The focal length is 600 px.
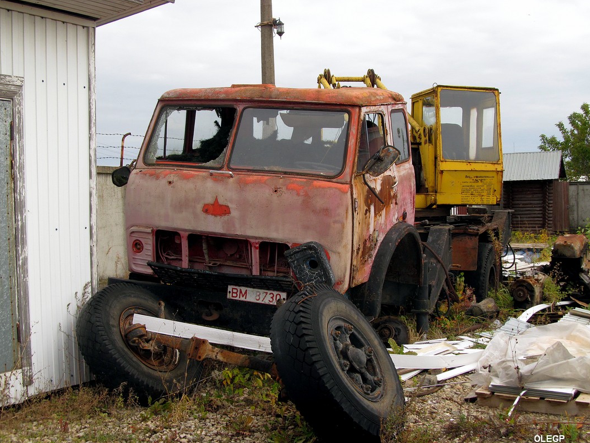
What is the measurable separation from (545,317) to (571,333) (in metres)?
2.04

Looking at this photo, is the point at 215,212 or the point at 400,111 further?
the point at 400,111

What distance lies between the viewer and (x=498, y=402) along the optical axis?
4.48 m

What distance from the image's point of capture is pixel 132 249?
5352 millimetres

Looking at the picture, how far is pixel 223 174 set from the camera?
506 centimetres

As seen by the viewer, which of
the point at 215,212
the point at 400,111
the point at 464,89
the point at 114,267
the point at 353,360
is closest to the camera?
the point at 353,360

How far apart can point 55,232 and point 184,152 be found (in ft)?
4.40

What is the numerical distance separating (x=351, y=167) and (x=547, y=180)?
71.2ft

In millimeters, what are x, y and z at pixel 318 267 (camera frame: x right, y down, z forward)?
(178, 359, 4644)

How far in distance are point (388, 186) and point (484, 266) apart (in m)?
3.51

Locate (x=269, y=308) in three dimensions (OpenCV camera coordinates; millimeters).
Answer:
(-215, 723, 4989)

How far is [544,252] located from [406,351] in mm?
8048

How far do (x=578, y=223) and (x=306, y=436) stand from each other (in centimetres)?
2433

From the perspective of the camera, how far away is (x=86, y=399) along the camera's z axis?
4.58 m

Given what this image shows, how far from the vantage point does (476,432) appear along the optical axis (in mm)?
3916

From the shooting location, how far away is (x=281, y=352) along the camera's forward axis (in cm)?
383

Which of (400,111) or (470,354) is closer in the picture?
(470,354)

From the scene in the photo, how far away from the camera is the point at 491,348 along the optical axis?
5.25m

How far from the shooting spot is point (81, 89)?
5223 mm

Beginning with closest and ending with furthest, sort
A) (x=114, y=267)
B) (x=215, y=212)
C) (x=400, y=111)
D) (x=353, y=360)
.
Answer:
(x=353, y=360) → (x=215, y=212) → (x=400, y=111) → (x=114, y=267)

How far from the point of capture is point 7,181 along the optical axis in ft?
15.1

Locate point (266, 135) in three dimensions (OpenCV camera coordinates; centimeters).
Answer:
(-25, -76, 529)

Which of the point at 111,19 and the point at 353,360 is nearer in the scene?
the point at 353,360
